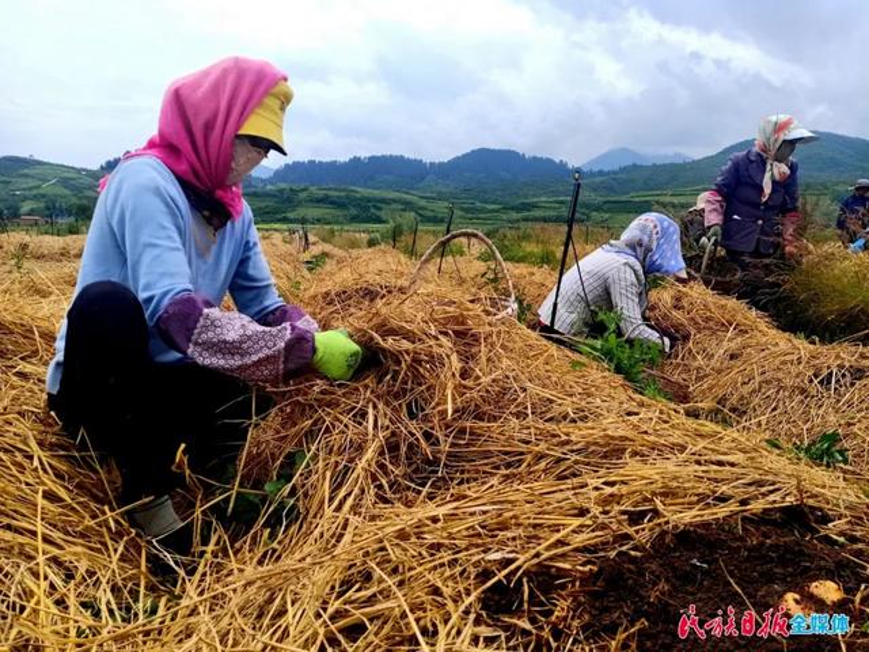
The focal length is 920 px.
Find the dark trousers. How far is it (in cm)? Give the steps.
Location: (144, 395)
Opposite edges: (68, 325), (217, 463)
Apparent span = √((217 - 68)² + (463 - 325)²) = 203 px
Actual span ≈ 42.1 cm
Distance from the camera = focal length · actual span / apparent span = 920 · 42.1 / 203 = 190.8 cm
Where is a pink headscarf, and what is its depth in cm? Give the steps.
Location: (208, 124)
Opposite edges: (177, 175), (247, 59)
Apparent span = √((247 - 177)² + (175 - 59)²) = 135 px
Actual span ≈ 29.0 cm
Distance from the camera = focal length · actual span / apparent span = 920 · 29.0 / 135 = 197.6 cm
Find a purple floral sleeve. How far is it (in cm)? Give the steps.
Location: (238, 338)
Opposite edges: (158, 322), (312, 355)
Apparent span = √((312 - 158)² + (355 - 322)²) = 157 px
Actual span ≈ 32.3 cm
Distance from the camera = focal length · actual span / apparent span = 920 · 32.3 / 157 = 189.3 cm
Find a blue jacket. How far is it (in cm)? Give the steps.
Location: (166, 254)
Opposite edges: (87, 238), (269, 273)
Apparent span = √((269 - 87)² + (273 - 238)²) = 185 px
Actual span ≈ 38.9 cm
Distance from the camera = focal length · actual span / apparent span = 920 · 38.9 / 185 = 193.4 cm
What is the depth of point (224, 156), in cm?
197.0
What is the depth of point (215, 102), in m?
1.94
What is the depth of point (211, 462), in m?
2.12
